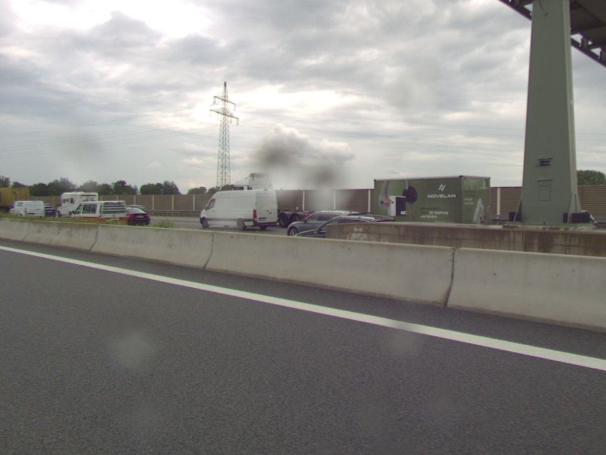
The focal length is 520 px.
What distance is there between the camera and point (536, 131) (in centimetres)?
817

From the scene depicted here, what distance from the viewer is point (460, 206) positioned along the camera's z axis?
18.5 metres

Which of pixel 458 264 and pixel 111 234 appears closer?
pixel 458 264

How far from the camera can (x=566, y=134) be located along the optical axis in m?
7.82

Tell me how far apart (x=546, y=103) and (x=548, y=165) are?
100 centimetres

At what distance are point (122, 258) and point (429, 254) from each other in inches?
371

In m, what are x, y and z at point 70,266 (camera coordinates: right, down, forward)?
(-5.31, 0.86, 12.93)

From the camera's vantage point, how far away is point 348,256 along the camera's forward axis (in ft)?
28.0

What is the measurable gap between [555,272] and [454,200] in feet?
42.6

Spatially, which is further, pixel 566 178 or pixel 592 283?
pixel 566 178

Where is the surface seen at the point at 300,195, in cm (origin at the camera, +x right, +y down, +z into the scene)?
(-17, -308, 5119)

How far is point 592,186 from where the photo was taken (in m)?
32.5

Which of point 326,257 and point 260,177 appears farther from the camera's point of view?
point 260,177

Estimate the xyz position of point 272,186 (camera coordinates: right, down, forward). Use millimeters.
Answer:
(-2307, -3099, 41055)

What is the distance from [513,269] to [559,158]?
260 centimetres

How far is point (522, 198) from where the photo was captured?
27.5 feet

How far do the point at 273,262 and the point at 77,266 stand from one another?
558 centimetres

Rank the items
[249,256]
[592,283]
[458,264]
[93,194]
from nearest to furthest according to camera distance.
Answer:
[592,283], [458,264], [249,256], [93,194]

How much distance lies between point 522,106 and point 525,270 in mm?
3188

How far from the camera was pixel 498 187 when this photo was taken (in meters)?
19.2

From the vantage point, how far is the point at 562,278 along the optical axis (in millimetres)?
5954

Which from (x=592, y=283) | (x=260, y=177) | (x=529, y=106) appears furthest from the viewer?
(x=260, y=177)

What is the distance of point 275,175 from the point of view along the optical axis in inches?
1627
